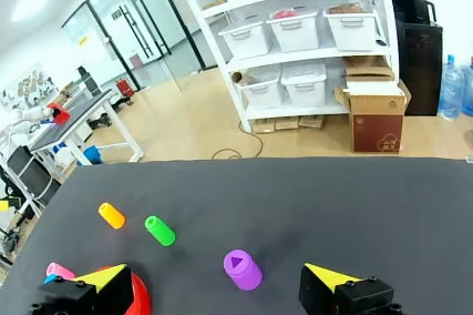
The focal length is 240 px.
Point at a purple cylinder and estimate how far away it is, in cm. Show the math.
Location: (239, 268)
Edges: (230, 279), (253, 261)
Size in the image = sqrt((253 - 230)**2 + (279 - 261)**2) = 29 px
Physical size ~ 3.2 cm
Depth = focal length * physical size / size in the image = 240 * 3.2 / 29 = 26.5 cm
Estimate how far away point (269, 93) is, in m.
1.573
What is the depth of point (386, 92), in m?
0.966
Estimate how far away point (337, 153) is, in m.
1.402
